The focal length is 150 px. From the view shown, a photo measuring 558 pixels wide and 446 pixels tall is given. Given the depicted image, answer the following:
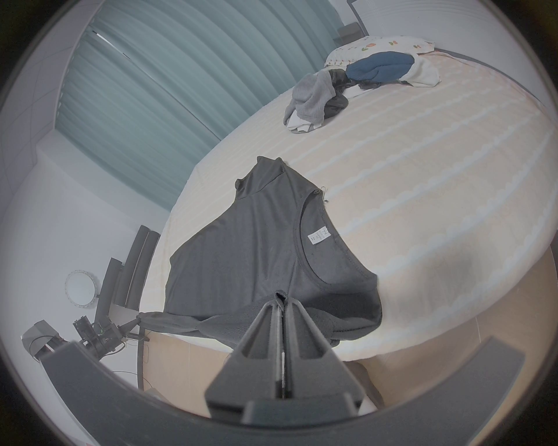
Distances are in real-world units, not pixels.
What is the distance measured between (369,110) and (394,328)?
1.483ft

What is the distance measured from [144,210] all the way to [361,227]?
2884mm

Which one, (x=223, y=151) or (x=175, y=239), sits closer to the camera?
(x=175, y=239)

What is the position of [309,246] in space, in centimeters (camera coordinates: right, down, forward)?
(4.7, 3.5, 22.4)

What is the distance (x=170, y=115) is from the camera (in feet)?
3.784

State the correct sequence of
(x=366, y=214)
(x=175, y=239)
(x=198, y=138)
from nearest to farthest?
(x=366, y=214), (x=175, y=239), (x=198, y=138)

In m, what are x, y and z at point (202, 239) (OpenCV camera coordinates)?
(-0.241, 0.050, 0.446)

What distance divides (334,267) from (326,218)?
0.266ft

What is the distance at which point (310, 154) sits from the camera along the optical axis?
1.117 ft

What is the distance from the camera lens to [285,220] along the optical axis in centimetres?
27.9

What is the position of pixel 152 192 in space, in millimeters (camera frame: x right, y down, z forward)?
(-1995, -484, 1934)

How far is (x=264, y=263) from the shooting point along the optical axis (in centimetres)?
25.8

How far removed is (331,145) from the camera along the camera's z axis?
12.27 inches

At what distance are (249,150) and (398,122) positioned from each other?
548 mm

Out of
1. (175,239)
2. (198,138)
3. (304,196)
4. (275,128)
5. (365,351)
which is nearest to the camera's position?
(365,351)

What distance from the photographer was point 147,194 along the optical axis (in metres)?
1.937

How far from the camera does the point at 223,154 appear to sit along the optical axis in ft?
2.833

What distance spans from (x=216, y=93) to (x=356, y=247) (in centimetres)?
169.3

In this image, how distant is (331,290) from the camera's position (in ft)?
0.561

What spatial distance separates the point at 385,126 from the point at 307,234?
288mm

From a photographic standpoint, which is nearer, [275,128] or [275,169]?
[275,169]

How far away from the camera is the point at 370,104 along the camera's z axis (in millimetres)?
301

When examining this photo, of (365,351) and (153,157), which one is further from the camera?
(153,157)
